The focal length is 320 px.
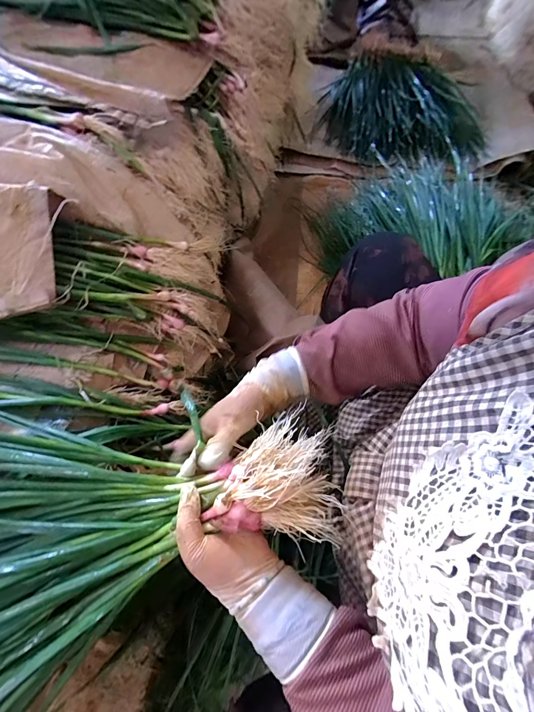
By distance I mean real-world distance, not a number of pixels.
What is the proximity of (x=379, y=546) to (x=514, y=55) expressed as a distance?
1413 millimetres

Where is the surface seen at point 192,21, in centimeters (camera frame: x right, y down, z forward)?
(-11.6, -51.8, 49.9)

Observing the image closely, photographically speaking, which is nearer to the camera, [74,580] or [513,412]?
[513,412]

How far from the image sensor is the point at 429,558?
0.19 m

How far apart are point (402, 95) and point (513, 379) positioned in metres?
0.99

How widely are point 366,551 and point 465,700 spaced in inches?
5.90

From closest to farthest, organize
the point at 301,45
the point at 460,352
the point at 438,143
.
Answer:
the point at 460,352 → the point at 301,45 → the point at 438,143

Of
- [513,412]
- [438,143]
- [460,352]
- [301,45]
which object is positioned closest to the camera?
[513,412]

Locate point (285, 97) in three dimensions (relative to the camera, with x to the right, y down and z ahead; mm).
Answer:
(37, -510, 635)

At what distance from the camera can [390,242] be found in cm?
45.5

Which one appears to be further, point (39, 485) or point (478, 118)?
point (478, 118)

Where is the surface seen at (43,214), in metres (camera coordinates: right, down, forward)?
(-0.272, -0.173, 0.391)

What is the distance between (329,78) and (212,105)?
0.67 m

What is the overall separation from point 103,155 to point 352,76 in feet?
3.03

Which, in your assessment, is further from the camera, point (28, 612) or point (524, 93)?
point (524, 93)

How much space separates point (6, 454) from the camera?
1.016ft

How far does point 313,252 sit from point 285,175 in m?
0.28

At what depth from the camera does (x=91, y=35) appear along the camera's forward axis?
493 mm

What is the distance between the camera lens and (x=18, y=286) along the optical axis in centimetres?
39.4

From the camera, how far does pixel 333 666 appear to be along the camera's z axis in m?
0.24

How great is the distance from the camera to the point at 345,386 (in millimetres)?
354

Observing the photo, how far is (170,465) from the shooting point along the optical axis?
329 mm

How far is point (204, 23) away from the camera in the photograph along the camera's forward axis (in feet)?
1.65
